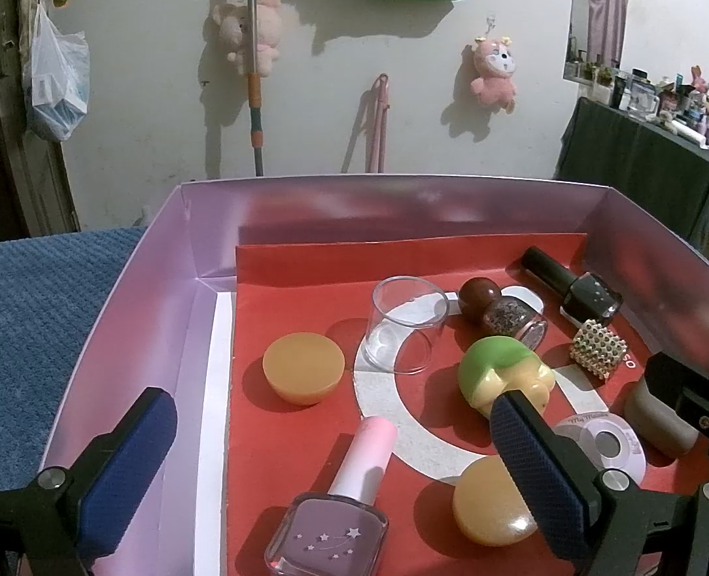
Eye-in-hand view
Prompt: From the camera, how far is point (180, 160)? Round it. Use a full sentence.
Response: The camera is separated from point (180, 160) by 117 cm.

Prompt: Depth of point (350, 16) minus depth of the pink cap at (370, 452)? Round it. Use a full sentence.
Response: Relative to the camera, point (350, 16) is deeper than the pink cap at (370, 452) by 85 cm.

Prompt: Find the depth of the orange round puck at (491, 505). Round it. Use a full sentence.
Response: The scene depth at the orange round puck at (491, 505) is 13 cm.

